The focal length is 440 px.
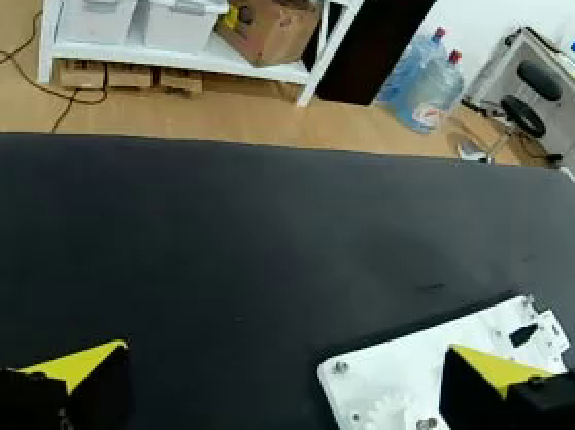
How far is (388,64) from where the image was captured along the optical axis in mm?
1917

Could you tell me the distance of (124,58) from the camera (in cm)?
141.0

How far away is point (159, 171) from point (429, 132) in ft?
6.763

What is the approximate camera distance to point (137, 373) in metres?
0.240

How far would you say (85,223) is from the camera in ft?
0.946

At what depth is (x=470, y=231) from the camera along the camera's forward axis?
0.500m

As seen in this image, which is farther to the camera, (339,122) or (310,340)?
(339,122)

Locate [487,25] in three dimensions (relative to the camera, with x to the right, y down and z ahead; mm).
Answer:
(1232, -1147, 2279)

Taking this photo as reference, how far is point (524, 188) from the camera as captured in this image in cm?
65.9

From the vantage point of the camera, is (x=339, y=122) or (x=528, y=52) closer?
(x=339, y=122)

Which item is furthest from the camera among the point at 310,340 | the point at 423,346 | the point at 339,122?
the point at 339,122

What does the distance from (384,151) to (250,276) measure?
5.523 ft

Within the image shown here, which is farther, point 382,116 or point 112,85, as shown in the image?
point 382,116

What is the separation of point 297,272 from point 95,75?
1405 millimetres

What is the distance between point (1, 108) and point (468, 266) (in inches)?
54.53

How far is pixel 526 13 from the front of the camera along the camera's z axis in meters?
2.237

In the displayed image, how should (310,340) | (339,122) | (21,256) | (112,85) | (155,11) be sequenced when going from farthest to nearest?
(339,122) → (112,85) → (155,11) → (310,340) → (21,256)

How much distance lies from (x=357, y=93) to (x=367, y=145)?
0.306 meters

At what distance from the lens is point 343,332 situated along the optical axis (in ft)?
1.076

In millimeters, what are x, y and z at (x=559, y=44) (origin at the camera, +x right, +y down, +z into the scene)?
(1964, -1200, 2500)

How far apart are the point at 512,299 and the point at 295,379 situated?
303 millimetres

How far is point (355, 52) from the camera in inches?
71.40

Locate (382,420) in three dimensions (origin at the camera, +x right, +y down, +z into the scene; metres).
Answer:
(0.064, 0.141, 0.267)
